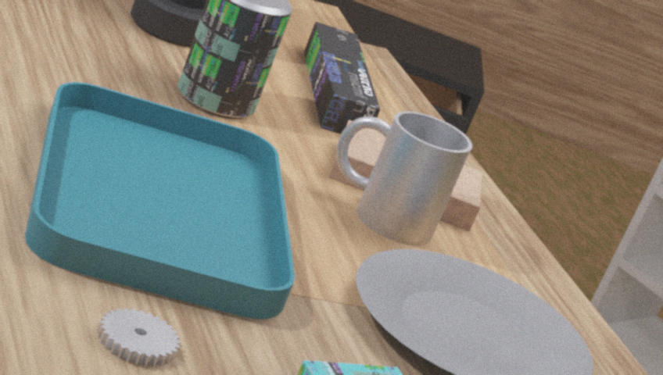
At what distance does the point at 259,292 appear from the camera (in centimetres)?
102.2

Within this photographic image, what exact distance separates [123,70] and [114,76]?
22mm

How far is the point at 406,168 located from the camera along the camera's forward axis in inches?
47.37

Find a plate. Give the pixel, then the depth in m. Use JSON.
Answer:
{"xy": [468, 316], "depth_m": 1.143}

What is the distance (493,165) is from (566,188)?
0.22 meters

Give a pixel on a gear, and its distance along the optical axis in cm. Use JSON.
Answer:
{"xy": [138, 337], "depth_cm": 94.2}

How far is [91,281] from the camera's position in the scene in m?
1.00

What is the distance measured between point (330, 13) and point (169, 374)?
85.0 centimetres

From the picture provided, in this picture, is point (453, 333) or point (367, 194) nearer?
point (453, 333)

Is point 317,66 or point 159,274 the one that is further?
point 317,66

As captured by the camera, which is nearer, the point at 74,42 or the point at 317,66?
the point at 74,42

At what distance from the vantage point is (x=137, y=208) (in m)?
1.11

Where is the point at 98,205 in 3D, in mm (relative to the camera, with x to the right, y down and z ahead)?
(-171, 13, 1091)

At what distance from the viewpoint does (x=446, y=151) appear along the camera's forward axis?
1.20m

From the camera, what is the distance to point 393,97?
60.57 inches

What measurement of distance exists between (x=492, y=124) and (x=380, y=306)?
10.936 ft

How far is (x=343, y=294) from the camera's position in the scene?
111.1cm

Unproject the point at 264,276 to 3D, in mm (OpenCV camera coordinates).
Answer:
(-49, 65, 1086)

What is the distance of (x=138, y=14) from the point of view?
1449 millimetres
